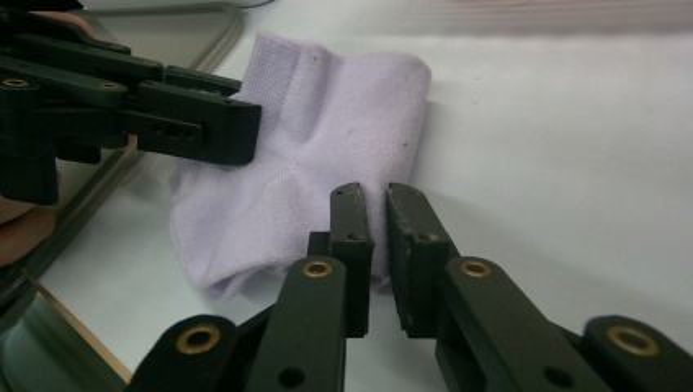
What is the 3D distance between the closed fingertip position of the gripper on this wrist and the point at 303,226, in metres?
0.025

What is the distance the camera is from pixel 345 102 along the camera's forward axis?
112 mm

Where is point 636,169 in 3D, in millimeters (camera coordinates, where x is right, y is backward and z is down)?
(82, -100, -8)

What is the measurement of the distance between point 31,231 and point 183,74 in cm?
10.2

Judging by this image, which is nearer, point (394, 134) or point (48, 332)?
point (394, 134)

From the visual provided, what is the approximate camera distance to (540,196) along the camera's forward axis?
4.17 inches

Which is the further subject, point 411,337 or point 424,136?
point 424,136

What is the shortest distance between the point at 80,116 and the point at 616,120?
16.2cm

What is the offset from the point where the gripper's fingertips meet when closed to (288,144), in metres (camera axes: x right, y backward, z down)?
(-0.028, -0.009, -0.024)

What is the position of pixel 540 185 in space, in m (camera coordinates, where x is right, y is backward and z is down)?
(0.059, -0.108, -0.003)

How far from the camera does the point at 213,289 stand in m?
0.114

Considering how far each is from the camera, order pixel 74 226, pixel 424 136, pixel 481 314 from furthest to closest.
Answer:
pixel 74 226, pixel 424 136, pixel 481 314

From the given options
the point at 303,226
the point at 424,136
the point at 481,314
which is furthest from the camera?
the point at 424,136

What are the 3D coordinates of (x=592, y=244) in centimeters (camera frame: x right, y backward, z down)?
(6.6, -9.4, 1.3)

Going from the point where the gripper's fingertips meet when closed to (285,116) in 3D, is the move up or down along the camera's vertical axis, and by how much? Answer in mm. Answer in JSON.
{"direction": "up", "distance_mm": 33}

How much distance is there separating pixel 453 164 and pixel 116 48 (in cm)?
14.7

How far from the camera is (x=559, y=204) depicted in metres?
0.102

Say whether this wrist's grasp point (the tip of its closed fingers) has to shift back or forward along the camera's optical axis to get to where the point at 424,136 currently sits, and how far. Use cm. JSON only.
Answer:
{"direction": "forward", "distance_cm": 2.2}

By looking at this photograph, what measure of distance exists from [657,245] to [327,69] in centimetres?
10.4

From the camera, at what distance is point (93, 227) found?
0.602ft

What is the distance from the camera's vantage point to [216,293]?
115mm

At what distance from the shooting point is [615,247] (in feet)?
0.300

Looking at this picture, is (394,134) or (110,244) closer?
(394,134)

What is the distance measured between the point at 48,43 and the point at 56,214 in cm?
9.7

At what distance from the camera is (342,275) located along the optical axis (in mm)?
64

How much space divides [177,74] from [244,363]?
0.410 ft

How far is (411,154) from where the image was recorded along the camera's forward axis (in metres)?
0.103
